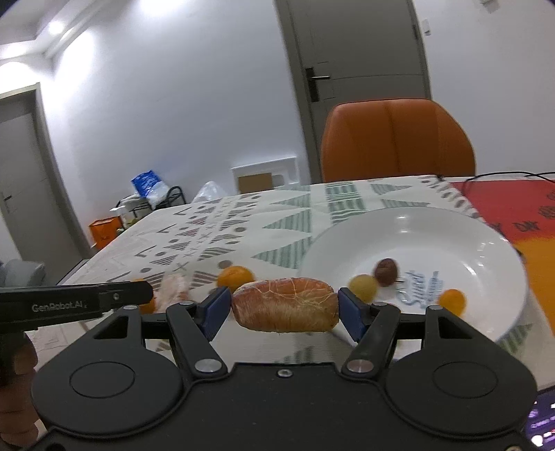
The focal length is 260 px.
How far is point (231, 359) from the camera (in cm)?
19.2
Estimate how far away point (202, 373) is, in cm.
5.2
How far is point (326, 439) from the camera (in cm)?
3.5
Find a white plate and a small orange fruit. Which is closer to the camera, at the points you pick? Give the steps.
White plate: pixel (469, 257), depth ≈ 21.3 cm
Small orange fruit: pixel (232, 278), depth ≈ 24.8 cm
Comparison: 21.3 < 24.8
Answer: white plate
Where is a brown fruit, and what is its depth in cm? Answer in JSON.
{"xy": [386, 273], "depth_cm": 21.8}
